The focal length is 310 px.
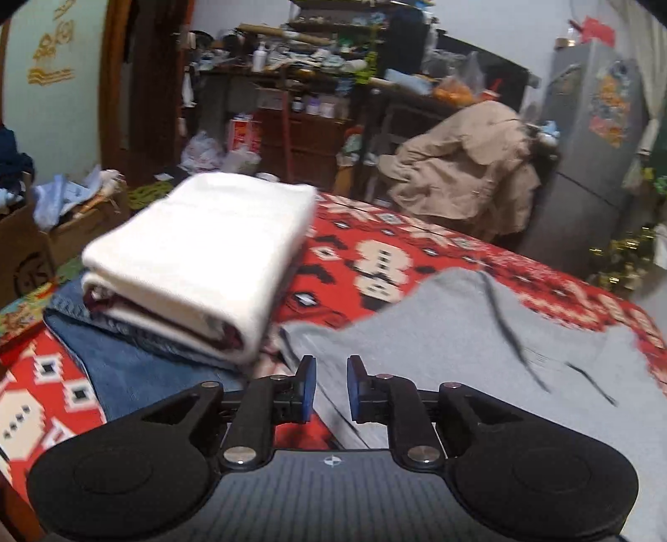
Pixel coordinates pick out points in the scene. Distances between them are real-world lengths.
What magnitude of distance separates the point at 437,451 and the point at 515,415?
2.8 cm

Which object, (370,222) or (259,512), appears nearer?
(259,512)

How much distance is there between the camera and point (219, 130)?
2.074m

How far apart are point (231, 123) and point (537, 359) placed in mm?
2168

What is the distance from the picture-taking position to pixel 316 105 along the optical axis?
164.2cm

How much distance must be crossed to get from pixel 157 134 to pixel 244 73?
34.74 inches

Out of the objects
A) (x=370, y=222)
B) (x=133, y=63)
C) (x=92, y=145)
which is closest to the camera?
(x=370, y=222)

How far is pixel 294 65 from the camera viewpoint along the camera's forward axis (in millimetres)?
1479

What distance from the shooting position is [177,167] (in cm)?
190.3

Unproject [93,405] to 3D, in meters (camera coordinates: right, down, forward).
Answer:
(-0.167, 0.090, 0.151)

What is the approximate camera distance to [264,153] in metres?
1.810

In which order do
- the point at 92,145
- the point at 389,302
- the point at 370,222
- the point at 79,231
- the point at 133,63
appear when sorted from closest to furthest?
1. the point at 389,302
2. the point at 370,222
3. the point at 79,231
4. the point at 92,145
5. the point at 133,63

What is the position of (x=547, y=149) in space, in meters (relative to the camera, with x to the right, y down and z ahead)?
(1.068, -0.629, 1.200)

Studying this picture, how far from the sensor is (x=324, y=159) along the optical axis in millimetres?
1712

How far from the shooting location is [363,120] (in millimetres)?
1564

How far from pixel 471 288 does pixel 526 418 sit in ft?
0.909

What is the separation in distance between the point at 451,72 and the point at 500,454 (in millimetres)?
1693

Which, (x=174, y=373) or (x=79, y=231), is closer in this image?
(x=174, y=373)

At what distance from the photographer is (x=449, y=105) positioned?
4.204ft

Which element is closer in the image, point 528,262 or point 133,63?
point 528,262

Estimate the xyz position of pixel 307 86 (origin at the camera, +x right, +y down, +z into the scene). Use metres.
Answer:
(-0.148, -1.073, 1.571)

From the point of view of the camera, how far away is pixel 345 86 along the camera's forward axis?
1473 mm

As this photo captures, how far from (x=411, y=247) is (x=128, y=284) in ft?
1.181
